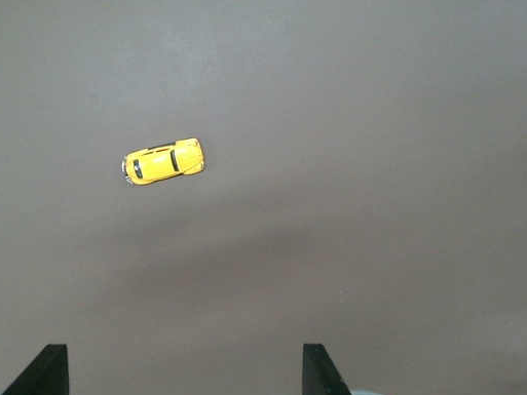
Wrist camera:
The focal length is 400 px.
Q1. The yellow beetle car width?
A1. The yellow beetle car is approximately 1.8 in in width.

Q2. Can you estimate how long the yellow beetle car is?
A2. In real life, the yellow beetle car is about 4.4 in long.

Q3. Tell me the distance from the viewpoint to the yellow beetle car.
A3. In camera coordinates, the yellow beetle car has a depth of 20.7 in.

